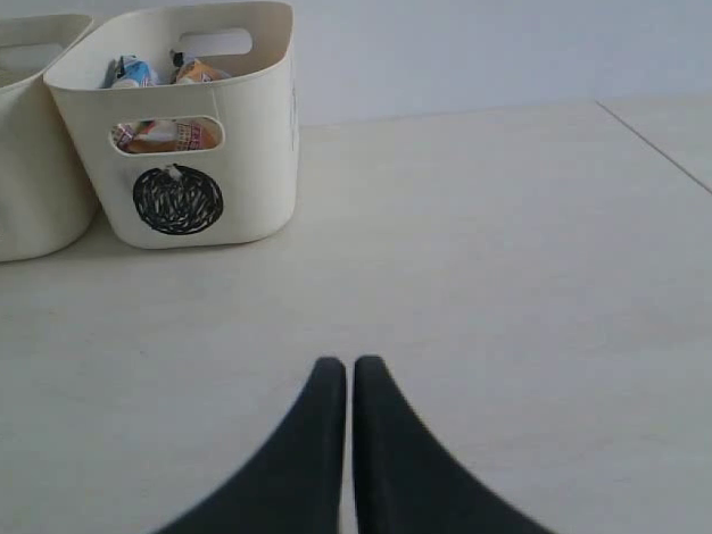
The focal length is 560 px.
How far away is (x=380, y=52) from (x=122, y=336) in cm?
41.5

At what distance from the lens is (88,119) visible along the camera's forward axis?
0.390 meters

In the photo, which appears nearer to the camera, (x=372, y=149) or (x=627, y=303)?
(x=627, y=303)

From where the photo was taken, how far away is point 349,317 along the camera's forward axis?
393 mm

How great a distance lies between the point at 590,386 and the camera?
0.334 meters

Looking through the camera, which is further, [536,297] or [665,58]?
[665,58]

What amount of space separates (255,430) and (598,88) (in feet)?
1.903

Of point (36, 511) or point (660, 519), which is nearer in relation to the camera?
point (660, 519)

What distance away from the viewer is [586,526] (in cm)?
27.0

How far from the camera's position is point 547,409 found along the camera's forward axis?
12.73 inches

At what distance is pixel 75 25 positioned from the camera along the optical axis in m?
0.564

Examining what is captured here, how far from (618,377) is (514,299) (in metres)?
0.086

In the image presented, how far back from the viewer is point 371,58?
2.050ft

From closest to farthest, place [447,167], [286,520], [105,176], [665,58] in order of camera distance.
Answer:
[286,520] → [105,176] → [447,167] → [665,58]

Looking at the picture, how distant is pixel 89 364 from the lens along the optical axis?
372 mm

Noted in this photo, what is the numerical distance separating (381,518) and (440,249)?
1.294 ft

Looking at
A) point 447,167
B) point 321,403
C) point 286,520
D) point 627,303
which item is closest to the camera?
point 286,520

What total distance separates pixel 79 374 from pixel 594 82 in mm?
622

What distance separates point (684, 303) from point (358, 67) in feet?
1.357

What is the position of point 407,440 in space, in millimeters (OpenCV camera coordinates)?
(8, 26, 84)

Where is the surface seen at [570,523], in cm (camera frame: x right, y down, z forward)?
(10.1, 12.1, 27.2)

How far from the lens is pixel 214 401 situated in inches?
13.43

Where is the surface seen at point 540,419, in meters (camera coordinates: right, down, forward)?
(0.103, 0.085, 0.318)
